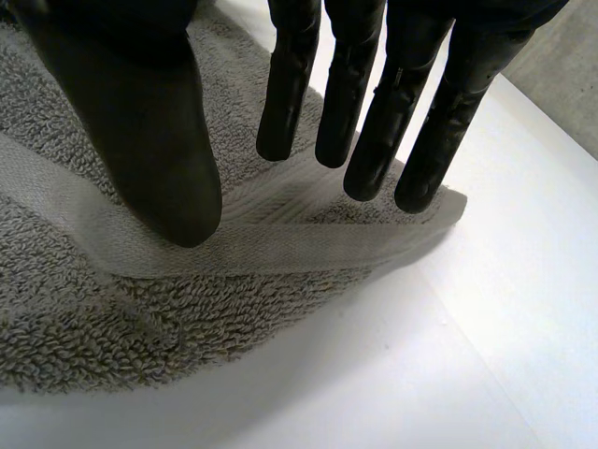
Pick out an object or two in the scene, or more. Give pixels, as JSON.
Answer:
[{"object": "woven band", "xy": [281, 238]}]

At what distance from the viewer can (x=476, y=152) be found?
37.5 cm

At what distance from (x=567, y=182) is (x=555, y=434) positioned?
35.9 centimetres

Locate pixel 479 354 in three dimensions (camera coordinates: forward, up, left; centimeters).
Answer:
(19.7, -7.2, -9.9)

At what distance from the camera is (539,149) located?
473 millimetres

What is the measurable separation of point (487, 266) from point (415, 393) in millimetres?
115

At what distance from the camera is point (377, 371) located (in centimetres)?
16.8

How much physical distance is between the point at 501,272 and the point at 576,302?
0.236ft

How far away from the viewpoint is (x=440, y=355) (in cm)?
18.6

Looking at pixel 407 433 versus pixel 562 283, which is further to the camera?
pixel 562 283

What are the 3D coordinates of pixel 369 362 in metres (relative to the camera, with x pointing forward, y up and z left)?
(0.170, -0.065, -0.034)

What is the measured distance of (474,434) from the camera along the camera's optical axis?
0.556 ft

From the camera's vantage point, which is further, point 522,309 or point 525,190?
point 525,190

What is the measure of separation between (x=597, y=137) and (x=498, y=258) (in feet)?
1.56

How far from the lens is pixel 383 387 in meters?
0.17

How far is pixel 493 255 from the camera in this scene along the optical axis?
25.4 centimetres

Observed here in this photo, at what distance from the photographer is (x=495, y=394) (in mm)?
187

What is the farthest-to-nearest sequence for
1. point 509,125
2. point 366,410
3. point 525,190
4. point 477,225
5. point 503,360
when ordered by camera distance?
point 509,125, point 525,190, point 477,225, point 503,360, point 366,410
